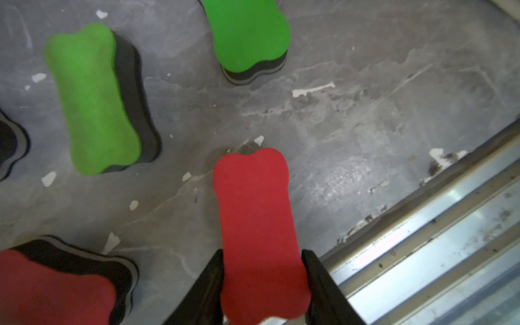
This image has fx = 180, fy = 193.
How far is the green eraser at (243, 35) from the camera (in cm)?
9.0
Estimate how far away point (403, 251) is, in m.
0.112
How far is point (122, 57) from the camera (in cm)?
9.6
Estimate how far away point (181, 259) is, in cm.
11.6
